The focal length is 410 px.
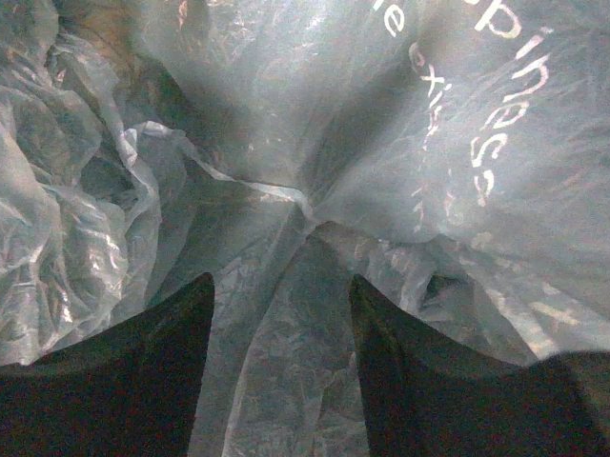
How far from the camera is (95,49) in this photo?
0.151 metres

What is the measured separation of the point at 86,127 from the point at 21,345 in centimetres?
8.1

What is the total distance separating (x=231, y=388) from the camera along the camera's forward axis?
6.01 inches

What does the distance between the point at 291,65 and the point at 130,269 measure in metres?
0.096

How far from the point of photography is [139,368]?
76 mm

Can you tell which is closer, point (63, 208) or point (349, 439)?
point (63, 208)

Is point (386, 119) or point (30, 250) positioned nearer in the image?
point (30, 250)

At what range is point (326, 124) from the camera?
0.163m

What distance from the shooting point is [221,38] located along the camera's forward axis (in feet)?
0.466

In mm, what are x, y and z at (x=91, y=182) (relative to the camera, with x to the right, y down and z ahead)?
(-77, -17, 145)

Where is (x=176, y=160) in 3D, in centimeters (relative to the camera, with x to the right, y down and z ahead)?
(-6.0, -3.2, 19.0)

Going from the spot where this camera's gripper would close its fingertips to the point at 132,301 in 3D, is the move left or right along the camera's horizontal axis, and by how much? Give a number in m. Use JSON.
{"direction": "left", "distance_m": 0.058}

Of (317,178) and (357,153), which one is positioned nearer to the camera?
(357,153)

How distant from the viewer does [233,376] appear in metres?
0.157

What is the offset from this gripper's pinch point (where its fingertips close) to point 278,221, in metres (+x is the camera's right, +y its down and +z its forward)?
(-0.005, -0.023, 0.072)

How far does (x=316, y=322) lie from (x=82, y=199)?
0.105m

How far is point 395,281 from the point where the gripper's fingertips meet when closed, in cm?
5.5

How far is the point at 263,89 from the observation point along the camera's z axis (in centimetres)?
15.8

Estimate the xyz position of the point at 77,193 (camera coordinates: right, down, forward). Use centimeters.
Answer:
(-7.0, -1.1, 12.5)

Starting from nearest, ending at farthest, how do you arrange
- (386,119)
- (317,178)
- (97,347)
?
1. (97,347)
2. (386,119)
3. (317,178)

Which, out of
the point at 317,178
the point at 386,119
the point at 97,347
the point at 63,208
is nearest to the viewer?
the point at 97,347

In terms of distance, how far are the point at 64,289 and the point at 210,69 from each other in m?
0.096

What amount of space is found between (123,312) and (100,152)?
6.1 cm

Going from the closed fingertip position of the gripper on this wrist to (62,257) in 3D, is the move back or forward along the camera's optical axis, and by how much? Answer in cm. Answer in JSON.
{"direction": "back", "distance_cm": 3.6}

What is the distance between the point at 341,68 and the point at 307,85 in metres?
0.017

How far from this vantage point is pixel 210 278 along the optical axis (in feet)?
0.450

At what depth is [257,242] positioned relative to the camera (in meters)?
0.211
